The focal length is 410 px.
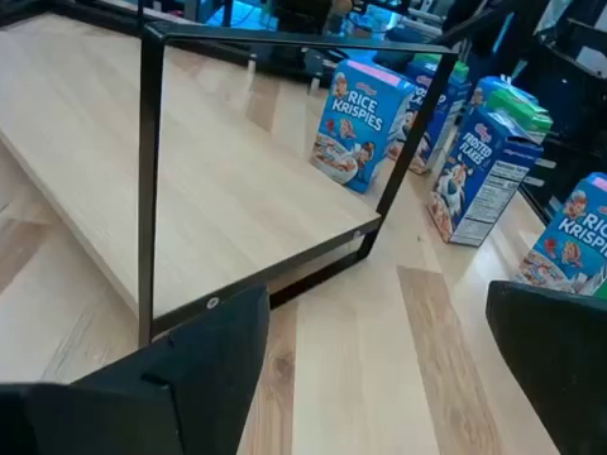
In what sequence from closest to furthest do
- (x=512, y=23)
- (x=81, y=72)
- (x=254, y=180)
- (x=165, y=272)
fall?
(x=165, y=272), (x=254, y=180), (x=81, y=72), (x=512, y=23)

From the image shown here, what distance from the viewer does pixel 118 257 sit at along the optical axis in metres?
0.23

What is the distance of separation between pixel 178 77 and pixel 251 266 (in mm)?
288

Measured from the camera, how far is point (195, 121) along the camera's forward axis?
0.38m

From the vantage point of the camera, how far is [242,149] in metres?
0.37

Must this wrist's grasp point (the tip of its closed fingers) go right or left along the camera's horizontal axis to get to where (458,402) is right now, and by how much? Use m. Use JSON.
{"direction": "right", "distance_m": 0.089}

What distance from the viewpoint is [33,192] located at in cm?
33.5

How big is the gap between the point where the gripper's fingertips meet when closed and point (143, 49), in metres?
0.11

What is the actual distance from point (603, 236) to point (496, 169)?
109 millimetres

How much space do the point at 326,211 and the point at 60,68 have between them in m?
0.28

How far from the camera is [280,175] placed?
35.2cm

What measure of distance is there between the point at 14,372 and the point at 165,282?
88mm

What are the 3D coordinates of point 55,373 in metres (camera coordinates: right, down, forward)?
(-0.133, 0.078, 0.229)

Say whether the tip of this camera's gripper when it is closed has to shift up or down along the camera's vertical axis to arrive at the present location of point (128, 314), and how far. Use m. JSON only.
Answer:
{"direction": "down", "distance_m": 0.035}

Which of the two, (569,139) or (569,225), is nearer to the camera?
(569,225)

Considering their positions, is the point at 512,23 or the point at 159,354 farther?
the point at 512,23

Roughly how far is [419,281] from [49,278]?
0.29 metres

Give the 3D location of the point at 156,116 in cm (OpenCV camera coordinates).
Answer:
(-5.1, -3.8, 14.8)

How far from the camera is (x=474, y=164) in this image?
1.311 feet

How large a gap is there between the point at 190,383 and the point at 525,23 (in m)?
0.79

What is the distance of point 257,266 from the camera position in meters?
0.26

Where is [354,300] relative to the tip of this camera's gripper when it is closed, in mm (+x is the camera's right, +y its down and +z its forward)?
(22, 39, 224)

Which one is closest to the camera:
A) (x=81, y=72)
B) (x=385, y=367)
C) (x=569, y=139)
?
(x=385, y=367)

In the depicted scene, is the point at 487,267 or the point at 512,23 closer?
the point at 487,267

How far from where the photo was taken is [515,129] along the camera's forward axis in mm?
381

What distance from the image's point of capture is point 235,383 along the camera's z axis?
84 millimetres

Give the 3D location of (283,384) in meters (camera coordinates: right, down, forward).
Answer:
(-0.012, 0.098, 0.256)
